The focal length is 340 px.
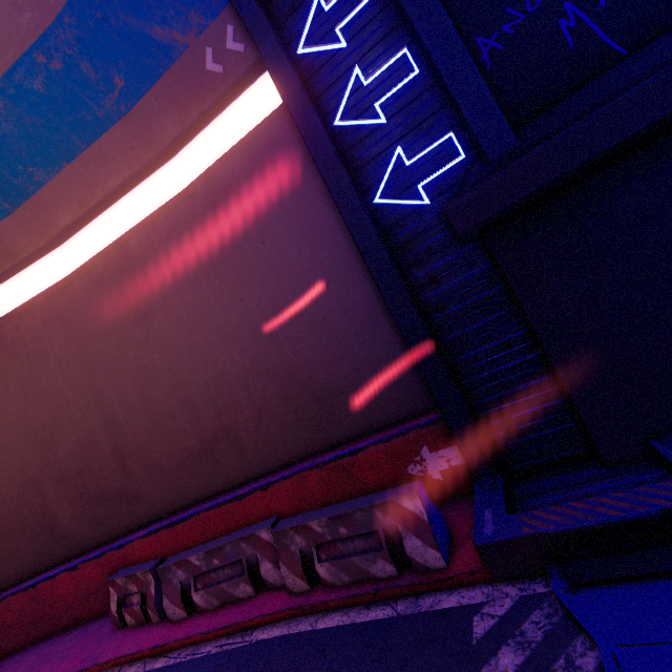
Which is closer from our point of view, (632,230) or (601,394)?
(632,230)

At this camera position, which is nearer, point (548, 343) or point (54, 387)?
point (548, 343)

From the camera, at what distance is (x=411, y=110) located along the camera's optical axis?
16.4 ft

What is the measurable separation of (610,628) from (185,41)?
32.1 ft

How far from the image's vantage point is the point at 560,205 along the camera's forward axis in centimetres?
413

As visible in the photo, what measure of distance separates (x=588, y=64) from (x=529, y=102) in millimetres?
701

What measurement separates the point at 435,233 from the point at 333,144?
7.04 ft

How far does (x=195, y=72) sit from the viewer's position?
6359 mm

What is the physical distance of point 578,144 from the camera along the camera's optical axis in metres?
3.78

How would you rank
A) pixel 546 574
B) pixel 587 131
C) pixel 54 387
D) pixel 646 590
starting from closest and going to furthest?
pixel 646 590
pixel 546 574
pixel 587 131
pixel 54 387

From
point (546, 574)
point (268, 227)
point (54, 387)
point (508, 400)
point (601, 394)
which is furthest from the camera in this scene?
point (54, 387)

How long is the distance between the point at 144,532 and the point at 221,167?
26.3 ft

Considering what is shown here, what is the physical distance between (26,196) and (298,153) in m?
6.45

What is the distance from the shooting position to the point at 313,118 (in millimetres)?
5367

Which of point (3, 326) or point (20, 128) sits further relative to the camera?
point (3, 326)

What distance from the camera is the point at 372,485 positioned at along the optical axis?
19.1 ft

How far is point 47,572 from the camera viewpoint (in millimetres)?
8156

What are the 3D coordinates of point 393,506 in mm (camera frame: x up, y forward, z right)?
(-2198, 4328, 737)

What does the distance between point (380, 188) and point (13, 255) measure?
29.5 feet

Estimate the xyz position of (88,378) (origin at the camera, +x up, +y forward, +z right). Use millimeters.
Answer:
(-1040, 8219, -6048)

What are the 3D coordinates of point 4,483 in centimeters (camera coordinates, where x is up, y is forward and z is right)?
(-380, 865, -853)

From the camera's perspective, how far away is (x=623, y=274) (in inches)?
156

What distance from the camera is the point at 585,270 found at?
13.5 ft
